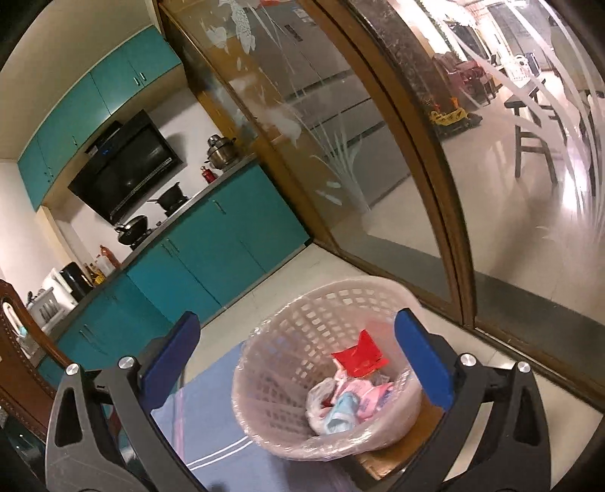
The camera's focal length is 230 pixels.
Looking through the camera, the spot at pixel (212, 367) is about 17.4 inches away.
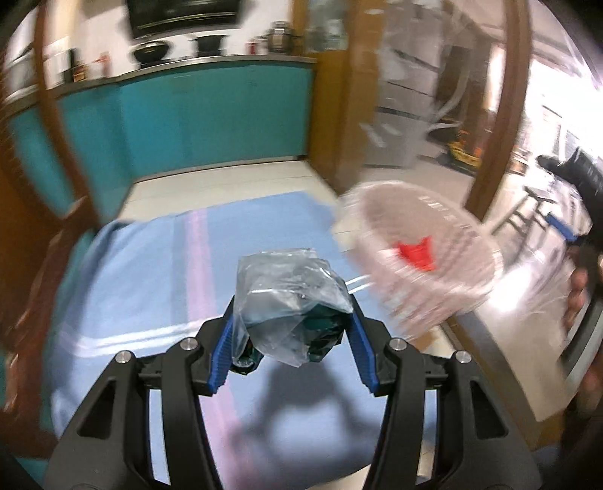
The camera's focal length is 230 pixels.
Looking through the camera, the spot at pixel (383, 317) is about 9.8 inches away.
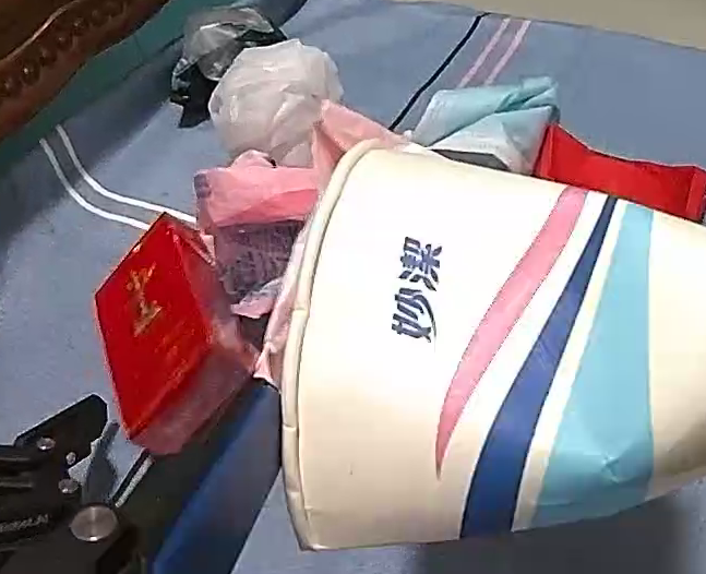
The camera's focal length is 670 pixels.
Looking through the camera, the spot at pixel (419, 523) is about 4.4 inches away.
